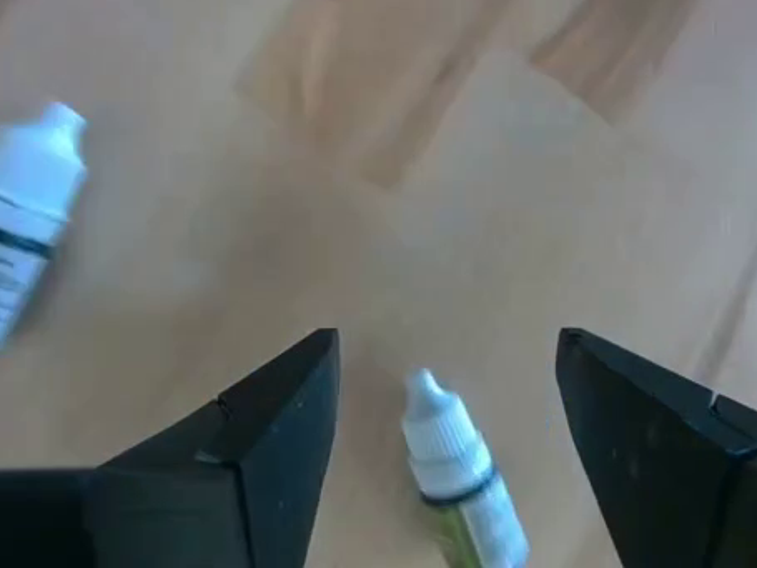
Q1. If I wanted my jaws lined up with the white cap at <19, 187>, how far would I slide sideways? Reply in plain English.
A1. From here, 8.1 centimetres left.

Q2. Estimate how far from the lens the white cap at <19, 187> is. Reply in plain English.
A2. The white cap at <19, 187> sits about 9.7 centimetres away.

